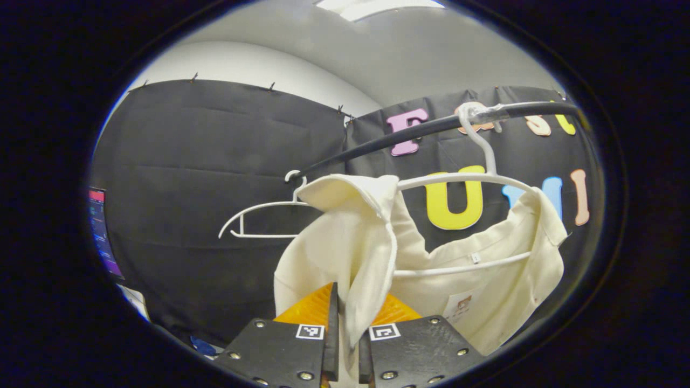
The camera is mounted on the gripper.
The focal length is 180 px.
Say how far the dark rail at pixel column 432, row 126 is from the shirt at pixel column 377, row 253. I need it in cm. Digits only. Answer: 20.3
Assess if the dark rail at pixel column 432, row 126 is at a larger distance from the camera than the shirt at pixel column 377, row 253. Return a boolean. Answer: true
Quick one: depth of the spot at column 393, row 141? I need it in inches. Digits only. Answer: 10.2
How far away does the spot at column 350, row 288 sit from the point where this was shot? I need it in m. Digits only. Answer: 0.127
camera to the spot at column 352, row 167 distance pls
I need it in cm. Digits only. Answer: 133.9
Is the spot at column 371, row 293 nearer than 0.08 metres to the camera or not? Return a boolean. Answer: false
